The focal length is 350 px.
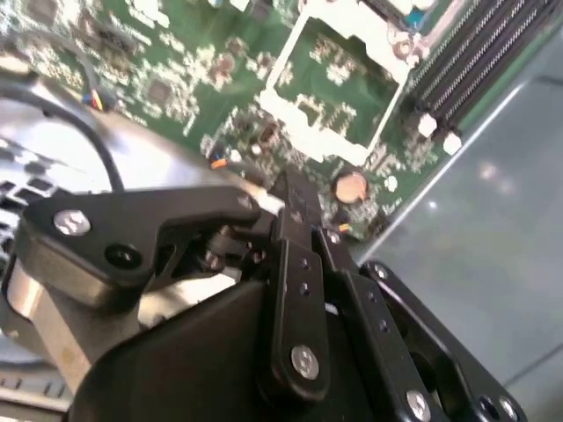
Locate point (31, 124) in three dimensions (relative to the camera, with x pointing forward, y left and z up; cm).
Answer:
(19.7, 14.3, 4.9)

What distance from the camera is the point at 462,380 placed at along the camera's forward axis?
0.283 ft

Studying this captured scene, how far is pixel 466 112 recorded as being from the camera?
0.650ft

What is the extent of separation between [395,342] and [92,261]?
0.068 metres

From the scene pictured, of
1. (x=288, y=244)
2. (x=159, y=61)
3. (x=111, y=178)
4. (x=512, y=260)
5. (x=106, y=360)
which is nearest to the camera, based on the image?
(x=106, y=360)

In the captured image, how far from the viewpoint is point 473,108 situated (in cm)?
19.8

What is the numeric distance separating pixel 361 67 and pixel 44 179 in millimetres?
194

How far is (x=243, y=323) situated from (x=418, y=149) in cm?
17.6

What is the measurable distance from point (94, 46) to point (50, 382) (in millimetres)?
167

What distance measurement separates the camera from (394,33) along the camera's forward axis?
171 millimetres

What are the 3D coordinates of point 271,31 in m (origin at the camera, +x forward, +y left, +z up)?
(0.171, 0.005, 0.089)

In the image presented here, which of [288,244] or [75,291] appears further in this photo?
[288,244]

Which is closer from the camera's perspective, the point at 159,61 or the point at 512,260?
the point at 512,260

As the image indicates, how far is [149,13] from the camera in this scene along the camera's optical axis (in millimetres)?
162

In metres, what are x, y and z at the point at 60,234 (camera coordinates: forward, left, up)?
(0.064, 0.041, -0.004)

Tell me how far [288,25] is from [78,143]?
5.49 inches

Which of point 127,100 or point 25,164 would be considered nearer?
point 127,100

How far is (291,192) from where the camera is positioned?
0.469 ft

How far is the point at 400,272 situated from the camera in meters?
0.207

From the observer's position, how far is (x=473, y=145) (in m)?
0.201

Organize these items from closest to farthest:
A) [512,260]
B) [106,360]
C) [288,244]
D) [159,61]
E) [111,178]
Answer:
[106,360]
[288,244]
[512,260]
[159,61]
[111,178]

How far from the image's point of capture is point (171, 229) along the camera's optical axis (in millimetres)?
87

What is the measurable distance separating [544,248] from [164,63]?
0.193m
